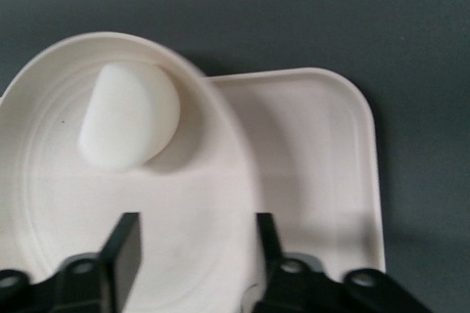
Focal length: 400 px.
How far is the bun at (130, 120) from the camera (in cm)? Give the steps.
True size ≈ 5.9 cm
Endpoints: (116, 171), (146, 66)
Size in pixels = √((146 - 116)² + (171 - 66)²) = 109 px
Distance = focal length × true size / size in pixels = 400 × 5.9 / 109 = 21.7 cm
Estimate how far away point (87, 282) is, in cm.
11.1
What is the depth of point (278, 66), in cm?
23.9
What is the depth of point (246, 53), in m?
0.246
